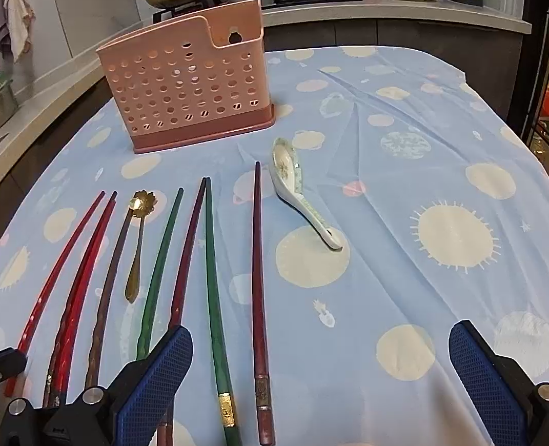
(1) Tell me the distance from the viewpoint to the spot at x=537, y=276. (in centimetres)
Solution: It's 16.6 centimetres away.
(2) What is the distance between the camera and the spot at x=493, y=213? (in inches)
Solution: 8.4 inches, roughly.
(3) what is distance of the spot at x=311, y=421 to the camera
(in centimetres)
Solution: I'd say 14.0 centimetres.
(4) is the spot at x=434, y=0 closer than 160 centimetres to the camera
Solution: yes
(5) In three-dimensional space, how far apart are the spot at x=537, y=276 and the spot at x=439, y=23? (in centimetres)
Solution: Approximately 86.3 centimetres.
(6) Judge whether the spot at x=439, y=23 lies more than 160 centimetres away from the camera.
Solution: no
